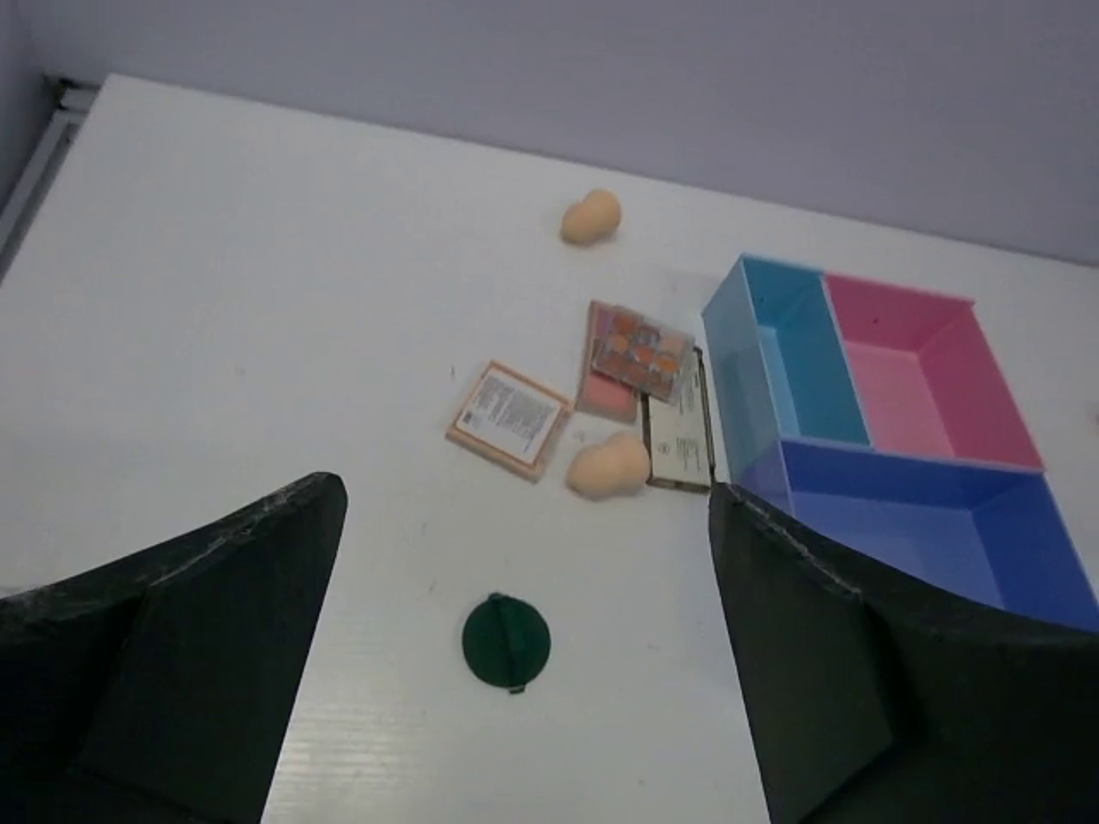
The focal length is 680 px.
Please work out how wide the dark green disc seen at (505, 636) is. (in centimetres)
approximately 5.3 cm
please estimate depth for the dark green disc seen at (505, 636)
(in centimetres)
approximately 39.7 cm
